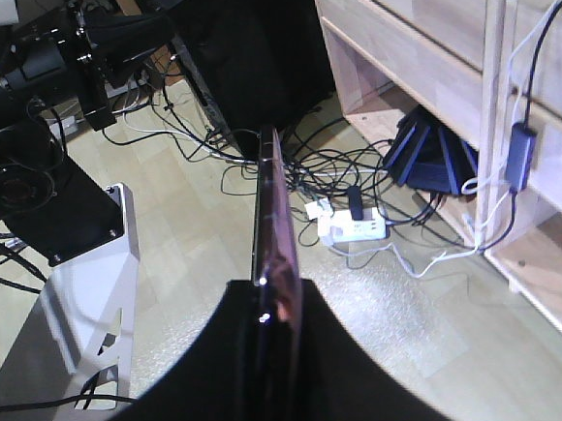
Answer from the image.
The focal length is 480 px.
pixel <505, 301> range from camera = 114.5 cm
shallower of pixel <44, 110> and pixel <492, 118> = Pixel <44, 110>
pixel <290, 139>/pixel <400, 6> closer to camera = Pixel <400, 6>
